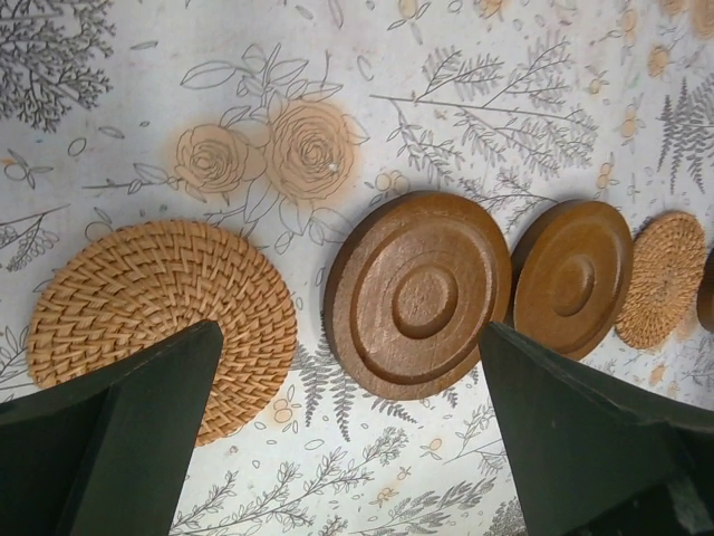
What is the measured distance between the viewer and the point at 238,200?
0.175m

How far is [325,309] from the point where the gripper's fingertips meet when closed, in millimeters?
55

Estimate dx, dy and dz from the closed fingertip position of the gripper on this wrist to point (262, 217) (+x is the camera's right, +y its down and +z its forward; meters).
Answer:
(-0.037, -0.042, 0.032)

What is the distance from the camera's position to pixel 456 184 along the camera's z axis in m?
0.222

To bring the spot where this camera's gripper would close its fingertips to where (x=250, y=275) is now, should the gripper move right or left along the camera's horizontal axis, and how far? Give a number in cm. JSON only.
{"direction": "left", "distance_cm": 4.1}

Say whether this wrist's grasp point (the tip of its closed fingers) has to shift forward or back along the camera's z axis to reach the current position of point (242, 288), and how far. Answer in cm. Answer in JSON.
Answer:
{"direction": "forward", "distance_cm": 2.8}

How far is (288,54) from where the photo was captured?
169 mm

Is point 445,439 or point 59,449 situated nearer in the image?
point 59,449

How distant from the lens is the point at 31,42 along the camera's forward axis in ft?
0.441

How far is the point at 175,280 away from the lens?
16.6 cm

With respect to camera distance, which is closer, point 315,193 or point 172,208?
point 172,208

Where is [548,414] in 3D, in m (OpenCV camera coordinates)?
(0.043, 0.032, 0.098)

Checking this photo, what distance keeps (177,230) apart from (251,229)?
0.097ft

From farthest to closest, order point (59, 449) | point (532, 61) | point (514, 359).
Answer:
point (532, 61) > point (514, 359) > point (59, 449)

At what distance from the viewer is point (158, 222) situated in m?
0.159

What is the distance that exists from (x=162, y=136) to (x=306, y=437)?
0.504 ft

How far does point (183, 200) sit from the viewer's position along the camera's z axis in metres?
0.166

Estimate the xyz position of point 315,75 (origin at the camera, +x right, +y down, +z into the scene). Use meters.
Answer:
(-0.018, -0.081, 0.176)

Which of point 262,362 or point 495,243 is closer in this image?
point 262,362

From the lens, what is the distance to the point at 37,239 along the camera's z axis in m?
0.148

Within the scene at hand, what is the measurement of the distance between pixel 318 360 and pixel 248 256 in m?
0.066

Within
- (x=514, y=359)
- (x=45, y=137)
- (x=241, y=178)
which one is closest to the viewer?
(x=514, y=359)

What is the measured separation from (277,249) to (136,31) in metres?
0.092

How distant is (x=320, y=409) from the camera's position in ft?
0.719

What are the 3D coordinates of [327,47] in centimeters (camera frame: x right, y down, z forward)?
(-1.3, -9.2, 17.5)

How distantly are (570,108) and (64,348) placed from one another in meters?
0.271

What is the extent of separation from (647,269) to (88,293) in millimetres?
342
